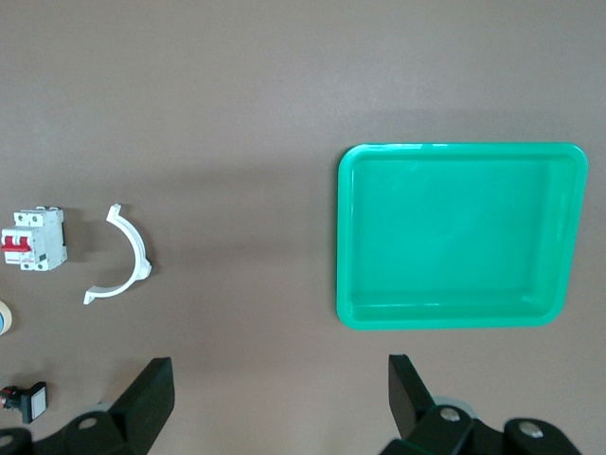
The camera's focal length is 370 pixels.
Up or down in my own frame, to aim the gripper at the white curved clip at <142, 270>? It's down.
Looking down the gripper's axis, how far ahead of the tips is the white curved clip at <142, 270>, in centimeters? That'd be 35.0 cm.
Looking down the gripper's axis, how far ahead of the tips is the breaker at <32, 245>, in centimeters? That'd be 28.9 cm.
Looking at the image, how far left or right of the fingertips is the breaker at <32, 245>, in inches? Approximately 12.7 in left.
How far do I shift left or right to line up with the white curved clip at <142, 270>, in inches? Maybe 8.5 in left.
